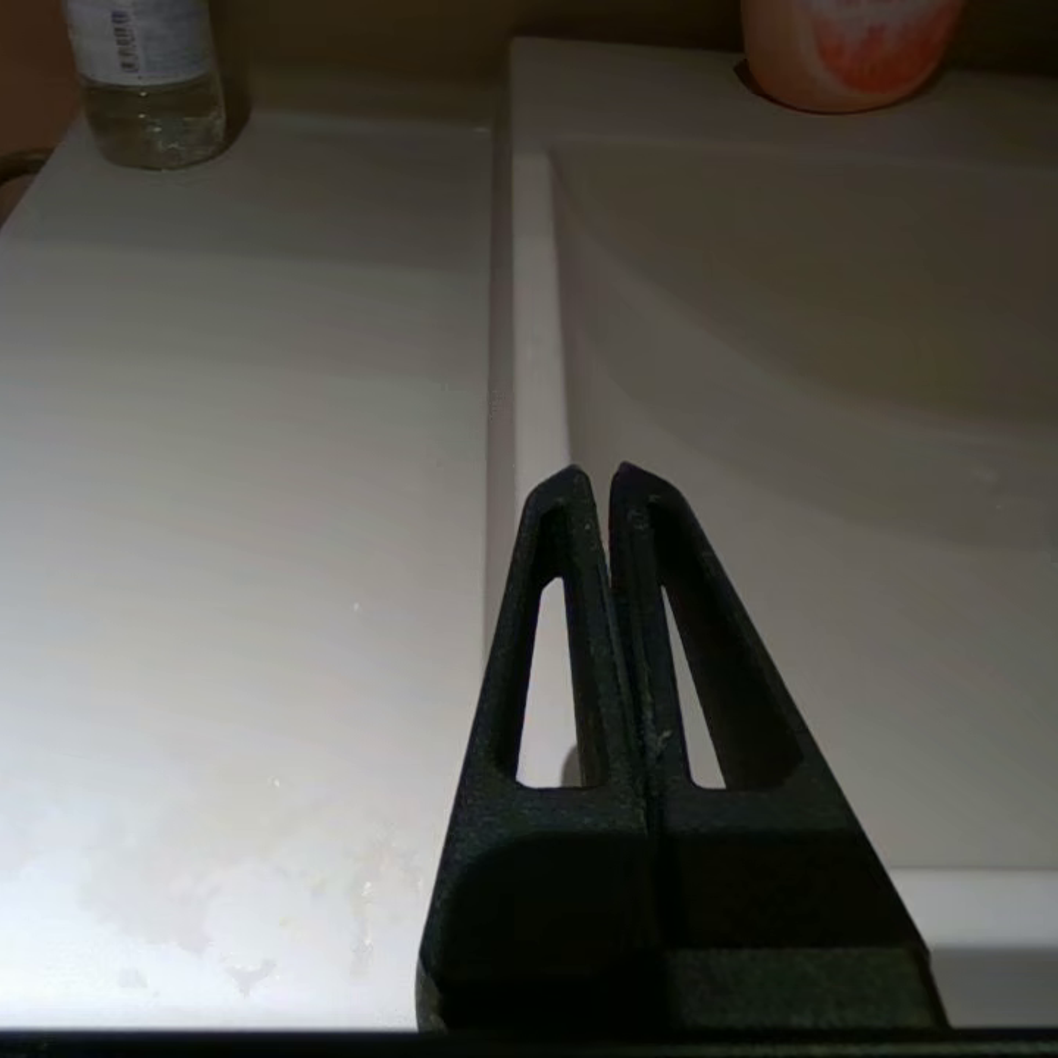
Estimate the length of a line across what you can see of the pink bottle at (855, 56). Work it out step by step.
True size ≈ 9.1 cm
Edges: (747, 56), (942, 56)
Apparent size = 942 − 747 = 195 px
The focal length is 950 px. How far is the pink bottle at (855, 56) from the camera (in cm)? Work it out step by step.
Distance from the camera = focal length × true size / apparent size = 950 × 9.1 / 195 = 44.3 cm
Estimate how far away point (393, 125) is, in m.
0.520
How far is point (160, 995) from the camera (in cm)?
21.9
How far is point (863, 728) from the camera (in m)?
0.354
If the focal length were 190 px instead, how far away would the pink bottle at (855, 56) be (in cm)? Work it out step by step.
Distance from the camera = focal length × true size / apparent size = 190 × 9.1 / 195 = 8.9 cm
